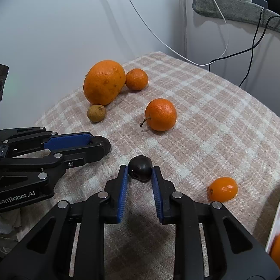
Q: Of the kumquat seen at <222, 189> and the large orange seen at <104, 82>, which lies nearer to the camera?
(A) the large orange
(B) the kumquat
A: B
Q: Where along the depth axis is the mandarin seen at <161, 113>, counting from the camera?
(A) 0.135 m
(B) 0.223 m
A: A
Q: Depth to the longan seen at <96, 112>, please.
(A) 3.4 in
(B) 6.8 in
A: B
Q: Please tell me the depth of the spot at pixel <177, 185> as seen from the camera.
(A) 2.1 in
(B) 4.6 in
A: B
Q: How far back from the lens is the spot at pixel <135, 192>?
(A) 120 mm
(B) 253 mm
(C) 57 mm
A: A
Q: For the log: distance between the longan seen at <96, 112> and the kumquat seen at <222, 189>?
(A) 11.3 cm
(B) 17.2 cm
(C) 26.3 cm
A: B
